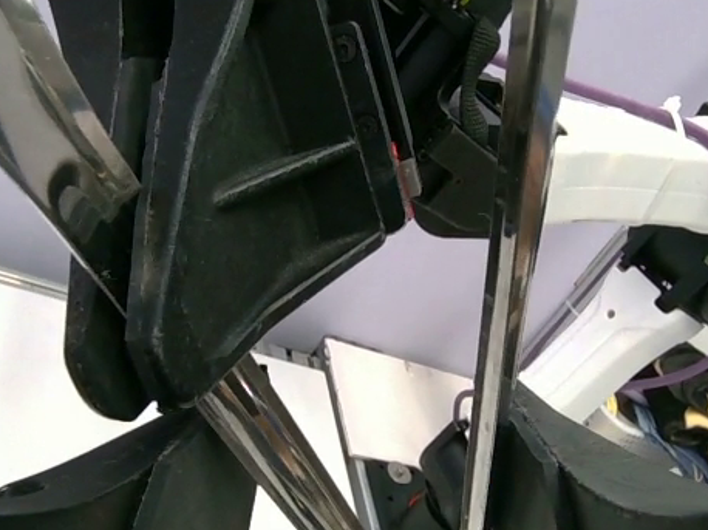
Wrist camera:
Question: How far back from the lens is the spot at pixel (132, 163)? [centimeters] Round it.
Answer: 10

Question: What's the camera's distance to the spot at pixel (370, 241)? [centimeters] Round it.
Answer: 14

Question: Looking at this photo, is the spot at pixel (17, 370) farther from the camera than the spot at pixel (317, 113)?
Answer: Yes

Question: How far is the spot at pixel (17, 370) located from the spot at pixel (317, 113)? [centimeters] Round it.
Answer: 47

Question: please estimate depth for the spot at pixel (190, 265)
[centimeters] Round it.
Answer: 9

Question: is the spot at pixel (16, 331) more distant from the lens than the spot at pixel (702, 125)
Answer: Yes

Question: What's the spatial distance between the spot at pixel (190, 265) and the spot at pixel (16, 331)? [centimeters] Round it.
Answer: 51

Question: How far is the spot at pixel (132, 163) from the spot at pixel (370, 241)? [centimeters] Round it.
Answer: 6

